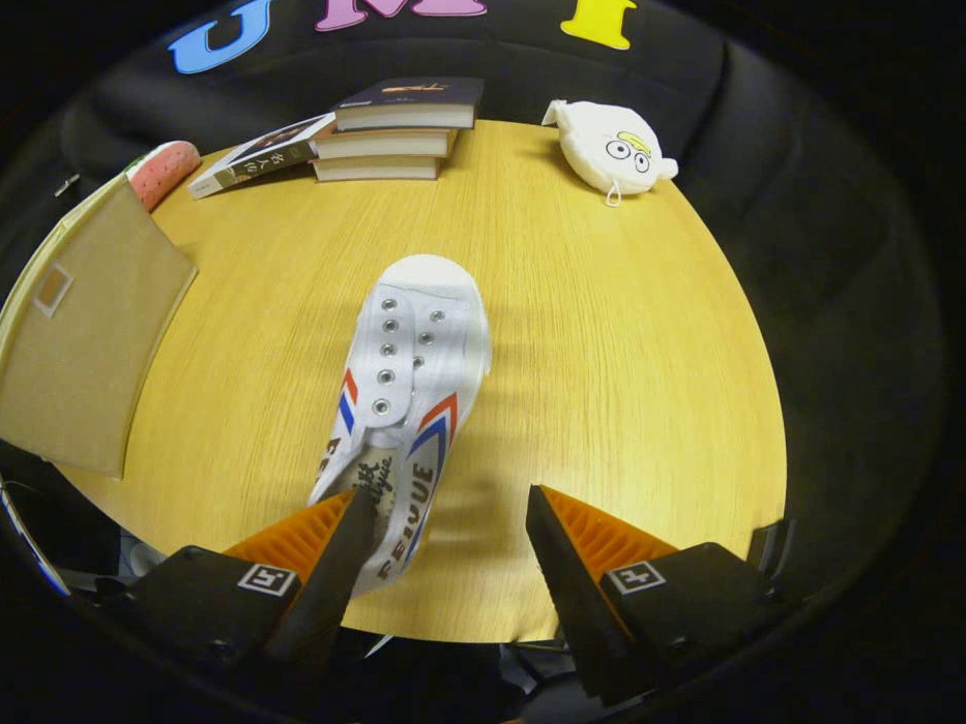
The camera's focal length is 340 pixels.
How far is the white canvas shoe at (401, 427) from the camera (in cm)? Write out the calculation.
Actual size ~ 6.7 cm
Opposite edges: (338, 403), (450, 447)
Size in the image = sqrt((450 - 338)**2 + (447 - 403)**2) = 120 px
Distance = focal length * actual size / size in the image = 340 * 6.7 / 120 = 19.0 cm
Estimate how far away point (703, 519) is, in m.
0.186
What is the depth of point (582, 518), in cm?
11.3
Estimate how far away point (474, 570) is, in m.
0.181
